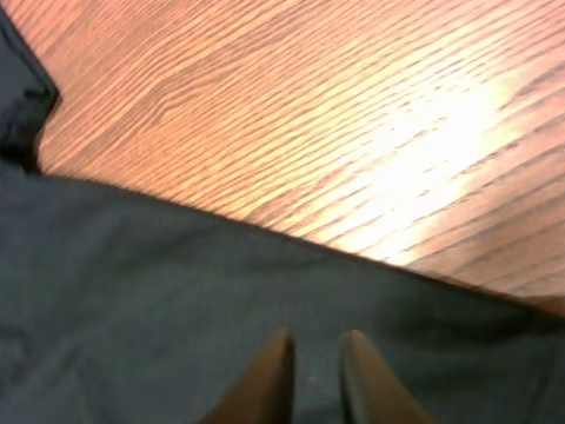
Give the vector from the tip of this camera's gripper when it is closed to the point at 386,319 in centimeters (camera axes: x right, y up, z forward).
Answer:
(4.4, -2.0, 9.3)

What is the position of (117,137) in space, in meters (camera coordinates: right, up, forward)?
(-0.115, 0.052, 0.277)

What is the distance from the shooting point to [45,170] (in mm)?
314

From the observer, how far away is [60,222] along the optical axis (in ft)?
0.99

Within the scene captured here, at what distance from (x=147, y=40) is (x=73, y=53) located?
0.235 feet

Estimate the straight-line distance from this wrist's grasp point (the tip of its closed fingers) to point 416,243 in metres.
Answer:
0.11

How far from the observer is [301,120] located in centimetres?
21.3

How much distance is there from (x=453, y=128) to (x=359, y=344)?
5.32 inches

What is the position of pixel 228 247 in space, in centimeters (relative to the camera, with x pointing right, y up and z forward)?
(-3.2, -2.2, 23.6)

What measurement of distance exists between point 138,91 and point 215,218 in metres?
0.10

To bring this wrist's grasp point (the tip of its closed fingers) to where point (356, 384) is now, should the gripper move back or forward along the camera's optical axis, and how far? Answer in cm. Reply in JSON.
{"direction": "back", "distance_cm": 2.4}

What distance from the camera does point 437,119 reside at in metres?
0.18

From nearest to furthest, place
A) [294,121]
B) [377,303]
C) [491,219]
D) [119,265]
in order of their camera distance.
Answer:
[491,219], [377,303], [294,121], [119,265]

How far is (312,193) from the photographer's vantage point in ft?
0.70

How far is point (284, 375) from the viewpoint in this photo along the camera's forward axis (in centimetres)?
7.8

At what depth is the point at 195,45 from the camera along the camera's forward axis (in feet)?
0.79

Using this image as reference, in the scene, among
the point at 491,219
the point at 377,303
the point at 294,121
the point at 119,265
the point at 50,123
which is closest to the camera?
the point at 491,219

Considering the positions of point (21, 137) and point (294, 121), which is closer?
point (294, 121)

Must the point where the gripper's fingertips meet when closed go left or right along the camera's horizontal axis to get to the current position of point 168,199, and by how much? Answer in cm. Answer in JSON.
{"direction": "left", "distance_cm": 8.3}

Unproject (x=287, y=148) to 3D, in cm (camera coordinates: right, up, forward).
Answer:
(0.4, 3.6, 21.8)

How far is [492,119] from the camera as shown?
0.17 metres

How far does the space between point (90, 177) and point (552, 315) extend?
302mm

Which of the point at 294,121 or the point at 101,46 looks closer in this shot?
the point at 294,121

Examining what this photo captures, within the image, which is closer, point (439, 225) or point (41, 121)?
point (439, 225)

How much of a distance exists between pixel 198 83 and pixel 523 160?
188 millimetres

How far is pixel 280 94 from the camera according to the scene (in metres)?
0.22

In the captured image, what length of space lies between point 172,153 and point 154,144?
0.64 inches
